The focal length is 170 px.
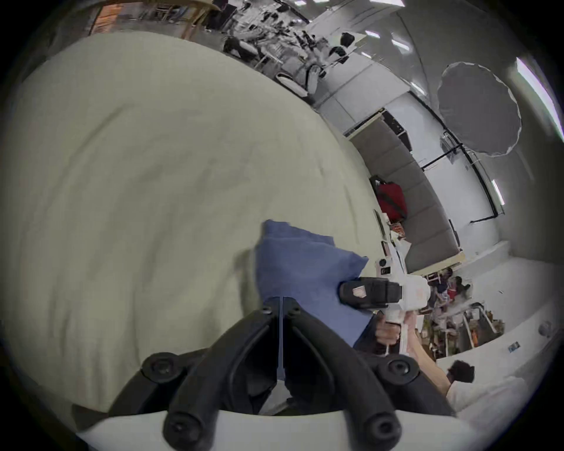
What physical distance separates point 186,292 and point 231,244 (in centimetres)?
7.1

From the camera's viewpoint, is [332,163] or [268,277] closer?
[268,277]

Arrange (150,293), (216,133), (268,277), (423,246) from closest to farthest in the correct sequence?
(150,293) → (268,277) → (216,133) → (423,246)

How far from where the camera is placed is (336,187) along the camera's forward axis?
18.53 inches

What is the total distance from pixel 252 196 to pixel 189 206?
0.090 m

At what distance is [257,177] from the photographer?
251 mm

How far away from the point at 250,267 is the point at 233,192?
0.321 feet

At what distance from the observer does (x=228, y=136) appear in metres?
0.249

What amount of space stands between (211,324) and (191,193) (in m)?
0.137

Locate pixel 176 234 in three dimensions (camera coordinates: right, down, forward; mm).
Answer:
(-101, 8, 140)

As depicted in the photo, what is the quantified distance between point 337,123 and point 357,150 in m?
1.934

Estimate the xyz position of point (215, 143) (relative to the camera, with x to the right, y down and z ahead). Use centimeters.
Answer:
(-10.2, -12.5, 22.2)

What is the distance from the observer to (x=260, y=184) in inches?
9.81

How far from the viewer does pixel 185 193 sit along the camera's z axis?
0.530 ft

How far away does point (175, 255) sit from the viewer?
0.132 meters

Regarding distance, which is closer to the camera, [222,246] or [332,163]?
[222,246]

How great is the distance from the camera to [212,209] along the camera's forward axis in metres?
0.178

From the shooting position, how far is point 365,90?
6.767ft

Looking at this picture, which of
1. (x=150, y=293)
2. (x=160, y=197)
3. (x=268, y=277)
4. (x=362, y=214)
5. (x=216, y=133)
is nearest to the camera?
(x=150, y=293)

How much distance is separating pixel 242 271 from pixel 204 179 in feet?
0.388

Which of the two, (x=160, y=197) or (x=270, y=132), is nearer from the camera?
(x=160, y=197)

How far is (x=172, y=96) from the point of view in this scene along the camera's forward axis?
0.653 ft

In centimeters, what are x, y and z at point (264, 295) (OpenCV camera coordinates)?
(-1.9, 7.7, 17.3)
